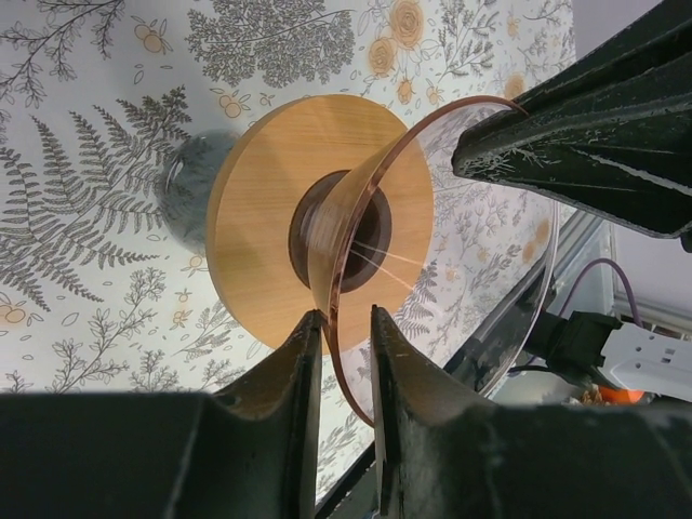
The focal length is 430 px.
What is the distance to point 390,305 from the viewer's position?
0.226 metres

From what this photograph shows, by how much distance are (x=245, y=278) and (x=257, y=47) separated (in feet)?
0.645

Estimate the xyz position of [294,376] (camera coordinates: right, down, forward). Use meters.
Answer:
(-0.012, 0.024, 0.086)

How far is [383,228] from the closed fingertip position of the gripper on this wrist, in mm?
70

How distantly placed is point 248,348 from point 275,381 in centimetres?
27.5

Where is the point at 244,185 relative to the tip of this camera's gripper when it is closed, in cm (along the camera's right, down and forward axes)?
(-3.9, -4.8, 1.0)

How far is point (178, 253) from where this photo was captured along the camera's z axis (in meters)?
0.291

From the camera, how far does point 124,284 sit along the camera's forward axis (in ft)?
0.900

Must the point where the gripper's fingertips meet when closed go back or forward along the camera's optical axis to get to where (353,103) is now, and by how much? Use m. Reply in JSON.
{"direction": "forward", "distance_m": 0.032}

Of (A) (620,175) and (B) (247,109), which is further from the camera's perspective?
(B) (247,109)

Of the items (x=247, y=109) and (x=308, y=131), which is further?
(x=247, y=109)

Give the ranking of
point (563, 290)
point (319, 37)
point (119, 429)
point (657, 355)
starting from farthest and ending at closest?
point (563, 290) > point (657, 355) > point (319, 37) > point (119, 429)

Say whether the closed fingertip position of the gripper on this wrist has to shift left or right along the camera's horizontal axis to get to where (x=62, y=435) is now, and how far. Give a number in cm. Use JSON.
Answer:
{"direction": "left", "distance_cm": 2.0}

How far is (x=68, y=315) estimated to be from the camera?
0.848ft

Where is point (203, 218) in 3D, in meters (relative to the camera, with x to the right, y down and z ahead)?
(-0.104, -0.029, 0.296)

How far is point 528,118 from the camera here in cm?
13.7

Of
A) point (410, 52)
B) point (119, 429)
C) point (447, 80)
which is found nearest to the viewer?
point (119, 429)

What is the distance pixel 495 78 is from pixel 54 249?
43.2cm

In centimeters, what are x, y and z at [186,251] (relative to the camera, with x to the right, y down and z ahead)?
(-11.6, -0.7, 29.4)

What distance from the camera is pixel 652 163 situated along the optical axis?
13.0 centimetres

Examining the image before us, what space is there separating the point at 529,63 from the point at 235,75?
14.21 inches

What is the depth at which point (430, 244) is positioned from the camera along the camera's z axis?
228mm

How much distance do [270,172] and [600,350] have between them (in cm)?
47.5

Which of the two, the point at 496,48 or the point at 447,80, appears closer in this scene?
the point at 447,80

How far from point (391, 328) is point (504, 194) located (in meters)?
0.106

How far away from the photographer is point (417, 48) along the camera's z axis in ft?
1.232

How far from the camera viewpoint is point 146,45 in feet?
0.815
